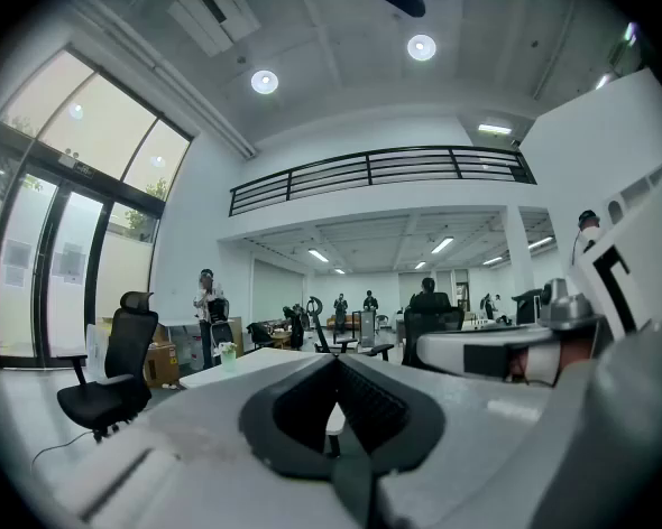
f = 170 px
Input: In this picture, how far from the camera is pixel (196, 242)? Report lengths in m.
Output: 2.68 meters.
Input: I'd like to know the distance between pixel (340, 114) and the table seen at (248, 367). Report lengths in m.
Output: 4.35 meters.
Input: how far between pixel (196, 242) and pixel (371, 238)
Report lengths in m.
Output: 3.72 meters.
Input: What is the distance between the camera and pixel (266, 151)? Report lengths in m.
Output: 3.62 meters.
Input: Give me the range from the camera to the table seen at (248, 367). Report lengths in m.
Output: 0.79 meters.
Input: is pixel (269, 192) closer than 2.5 meters to the camera
Write 1 for yes and 0 for no.
Output: 0
